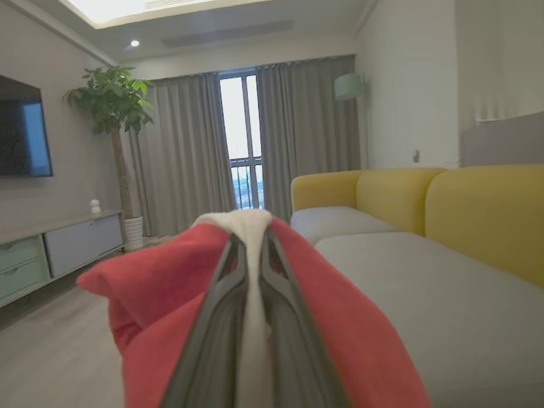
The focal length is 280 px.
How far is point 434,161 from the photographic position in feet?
6.434

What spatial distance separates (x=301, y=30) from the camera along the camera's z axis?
10.697 feet

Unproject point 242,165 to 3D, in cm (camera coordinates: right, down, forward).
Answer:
(-39.9, -51.8, 376.8)

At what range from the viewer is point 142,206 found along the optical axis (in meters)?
3.607

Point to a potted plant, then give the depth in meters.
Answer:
(112, 101), 2.644 meters

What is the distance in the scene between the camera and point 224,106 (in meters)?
3.629

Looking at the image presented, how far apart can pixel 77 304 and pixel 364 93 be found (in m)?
3.386

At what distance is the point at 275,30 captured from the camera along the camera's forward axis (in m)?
3.196

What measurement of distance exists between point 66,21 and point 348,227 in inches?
121.71

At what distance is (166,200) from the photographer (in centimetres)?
361.3

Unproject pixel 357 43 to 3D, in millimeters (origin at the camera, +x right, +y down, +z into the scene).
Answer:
(999, -1872, 3351)

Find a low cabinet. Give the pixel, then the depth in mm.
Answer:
[1,267], 1375 mm

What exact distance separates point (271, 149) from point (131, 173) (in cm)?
185.4

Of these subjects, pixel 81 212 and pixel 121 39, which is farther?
pixel 121 39

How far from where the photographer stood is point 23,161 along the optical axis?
184.2 cm

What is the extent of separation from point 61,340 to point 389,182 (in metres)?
2.134

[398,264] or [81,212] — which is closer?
[398,264]

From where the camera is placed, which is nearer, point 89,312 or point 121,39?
point 89,312

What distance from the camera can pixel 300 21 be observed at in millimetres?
3079
